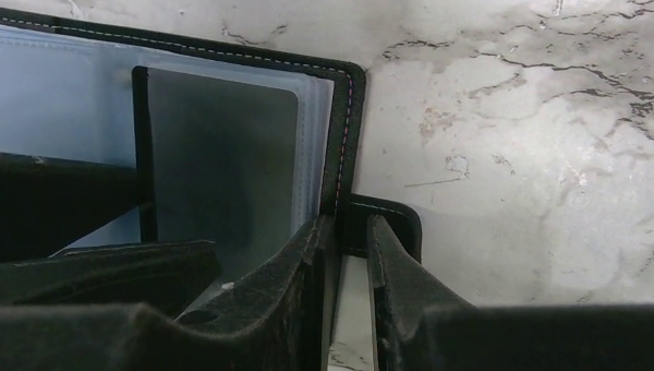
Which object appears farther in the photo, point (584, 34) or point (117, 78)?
point (117, 78)

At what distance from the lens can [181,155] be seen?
0.503ft

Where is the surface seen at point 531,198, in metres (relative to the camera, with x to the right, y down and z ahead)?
(0.061, 0.004, 0.136)

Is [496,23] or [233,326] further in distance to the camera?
[496,23]

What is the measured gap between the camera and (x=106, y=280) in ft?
0.360

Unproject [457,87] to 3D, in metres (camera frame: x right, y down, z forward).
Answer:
(0.037, -0.028, 0.132)

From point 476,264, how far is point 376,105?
60 millimetres

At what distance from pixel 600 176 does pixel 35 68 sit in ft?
0.586

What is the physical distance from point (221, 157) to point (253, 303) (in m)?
0.078

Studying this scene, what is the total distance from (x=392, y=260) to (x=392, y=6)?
72 mm

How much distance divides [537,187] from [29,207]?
146 millimetres

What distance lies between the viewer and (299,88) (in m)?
0.142

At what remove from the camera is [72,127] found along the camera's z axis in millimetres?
160

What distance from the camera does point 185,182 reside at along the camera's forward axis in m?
0.156

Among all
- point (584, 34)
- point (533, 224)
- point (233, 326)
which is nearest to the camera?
point (233, 326)

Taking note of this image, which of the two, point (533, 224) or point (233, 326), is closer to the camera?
point (233, 326)

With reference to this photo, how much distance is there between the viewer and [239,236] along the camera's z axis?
15.7 centimetres

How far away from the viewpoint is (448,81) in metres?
0.132

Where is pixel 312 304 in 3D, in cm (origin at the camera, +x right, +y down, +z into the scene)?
(-0.3, 2.5, 10.3)

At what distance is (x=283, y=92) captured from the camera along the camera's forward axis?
0.142 m

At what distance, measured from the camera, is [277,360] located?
0.221 ft

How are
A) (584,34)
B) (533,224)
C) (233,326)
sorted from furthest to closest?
(533,224) → (584,34) → (233,326)
